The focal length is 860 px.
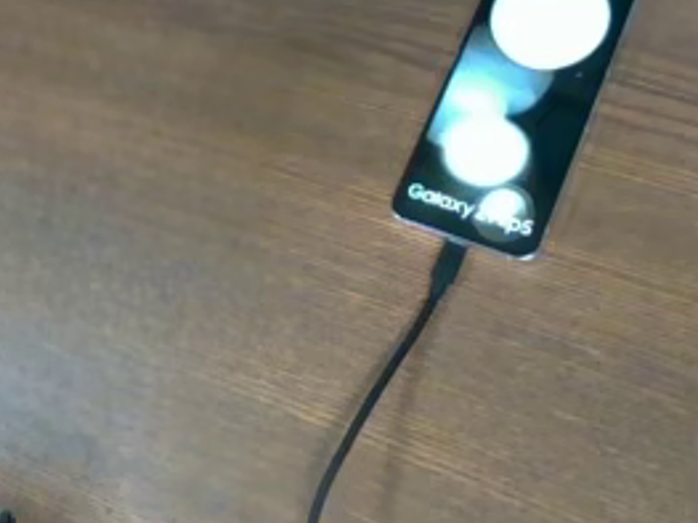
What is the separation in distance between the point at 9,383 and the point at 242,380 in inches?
4.61

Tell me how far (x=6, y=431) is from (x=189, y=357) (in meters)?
0.094

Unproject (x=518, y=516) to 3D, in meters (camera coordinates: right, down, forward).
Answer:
(0.069, 0.102, 0.346)

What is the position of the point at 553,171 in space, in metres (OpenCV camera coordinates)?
(0.093, -0.041, 0.384)

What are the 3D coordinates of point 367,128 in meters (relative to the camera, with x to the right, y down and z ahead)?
(0.010, -0.064, 0.417)

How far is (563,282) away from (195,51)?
0.750ft

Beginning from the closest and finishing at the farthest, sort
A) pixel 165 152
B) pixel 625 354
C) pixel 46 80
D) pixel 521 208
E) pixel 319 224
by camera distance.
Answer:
pixel 625 354, pixel 521 208, pixel 319 224, pixel 165 152, pixel 46 80

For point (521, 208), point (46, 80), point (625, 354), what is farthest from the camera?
point (46, 80)

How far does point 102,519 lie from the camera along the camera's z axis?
15.44 inches

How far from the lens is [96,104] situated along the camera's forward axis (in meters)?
0.463

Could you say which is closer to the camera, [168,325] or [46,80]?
[168,325]

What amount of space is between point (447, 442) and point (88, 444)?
0.538ft

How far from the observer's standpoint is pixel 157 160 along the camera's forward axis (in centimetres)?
44.2

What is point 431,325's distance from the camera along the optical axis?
1.244 ft

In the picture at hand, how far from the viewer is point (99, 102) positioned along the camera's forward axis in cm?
46.3

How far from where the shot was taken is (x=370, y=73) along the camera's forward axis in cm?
42.6

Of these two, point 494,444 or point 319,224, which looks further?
point 319,224

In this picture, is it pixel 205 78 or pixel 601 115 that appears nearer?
pixel 601 115

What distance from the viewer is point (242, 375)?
0.395m

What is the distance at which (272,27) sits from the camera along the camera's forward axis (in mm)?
450

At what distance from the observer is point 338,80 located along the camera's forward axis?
429 millimetres

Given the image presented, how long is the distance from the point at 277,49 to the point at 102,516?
0.780 ft

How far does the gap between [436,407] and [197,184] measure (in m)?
0.163
